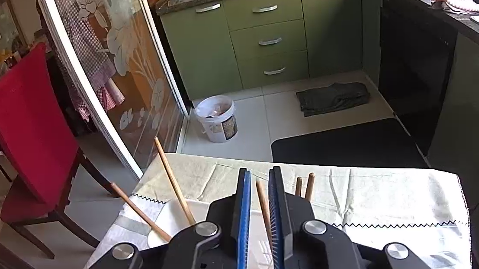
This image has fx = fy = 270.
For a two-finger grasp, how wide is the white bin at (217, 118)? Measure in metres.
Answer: Measured across, the white bin at (217, 118) comes to 0.236 m.
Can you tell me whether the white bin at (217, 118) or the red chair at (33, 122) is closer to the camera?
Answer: Between the white bin at (217, 118) and the red chair at (33, 122), the one closer to the camera is the red chair.
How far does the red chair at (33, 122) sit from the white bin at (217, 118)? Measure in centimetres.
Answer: Taking depth into account, the white bin at (217, 118) and the red chair at (33, 122) are 98.2 cm apart.
